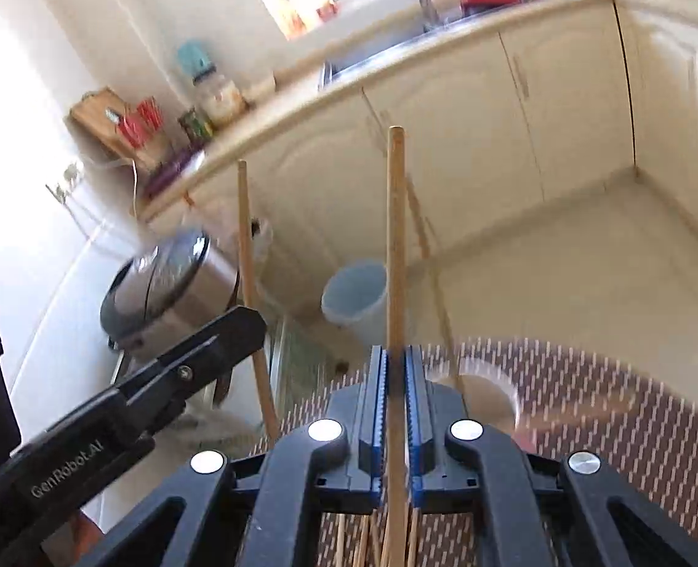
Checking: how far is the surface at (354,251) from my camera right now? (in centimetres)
134.6 centimetres
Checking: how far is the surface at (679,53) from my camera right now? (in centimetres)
55.3 centimetres
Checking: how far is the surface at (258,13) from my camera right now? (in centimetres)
118.8 centimetres
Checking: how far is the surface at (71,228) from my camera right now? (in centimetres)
88.0 centimetres
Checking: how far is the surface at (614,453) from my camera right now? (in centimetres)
22.7 centimetres
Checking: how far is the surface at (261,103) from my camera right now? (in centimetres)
131.6 centimetres
